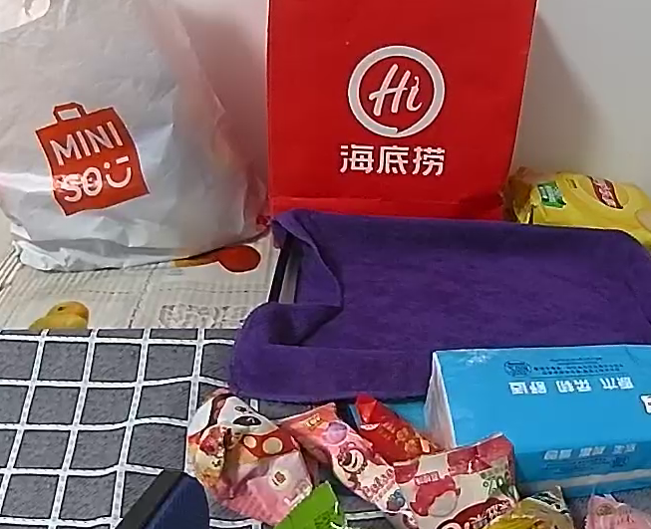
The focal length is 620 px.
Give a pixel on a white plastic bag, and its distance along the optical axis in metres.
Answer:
(88,107), 0.475 metres

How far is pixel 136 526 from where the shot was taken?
8.9 cm

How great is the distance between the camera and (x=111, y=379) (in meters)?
0.42

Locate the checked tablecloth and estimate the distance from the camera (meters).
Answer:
(58, 407), 0.400 meters

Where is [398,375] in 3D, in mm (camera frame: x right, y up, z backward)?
(47, -72, -394)

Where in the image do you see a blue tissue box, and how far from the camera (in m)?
[561,422], 0.312 m

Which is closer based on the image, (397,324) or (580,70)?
(397,324)

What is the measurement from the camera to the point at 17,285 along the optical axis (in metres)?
0.54

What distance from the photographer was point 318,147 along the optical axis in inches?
21.84

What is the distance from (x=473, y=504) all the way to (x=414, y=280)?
0.28 metres

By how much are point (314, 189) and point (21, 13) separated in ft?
1.03

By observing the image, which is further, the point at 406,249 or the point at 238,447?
the point at 406,249

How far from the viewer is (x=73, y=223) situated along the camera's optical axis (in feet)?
1.75

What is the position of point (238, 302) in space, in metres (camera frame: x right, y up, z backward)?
(-0.074, -0.031, -0.516)

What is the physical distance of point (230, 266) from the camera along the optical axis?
1.866 ft

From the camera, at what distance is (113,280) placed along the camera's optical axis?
548 millimetres

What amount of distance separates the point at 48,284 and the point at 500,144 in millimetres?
442

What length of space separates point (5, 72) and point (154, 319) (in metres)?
0.25

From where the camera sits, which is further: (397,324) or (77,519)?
(397,324)

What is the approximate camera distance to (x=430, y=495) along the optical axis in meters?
0.29

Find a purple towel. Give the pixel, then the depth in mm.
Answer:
[467,286], 527 mm

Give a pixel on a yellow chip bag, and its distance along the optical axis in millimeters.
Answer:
[591,206], 596 millimeters

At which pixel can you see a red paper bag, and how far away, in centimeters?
(402, 87), 52.2 centimeters
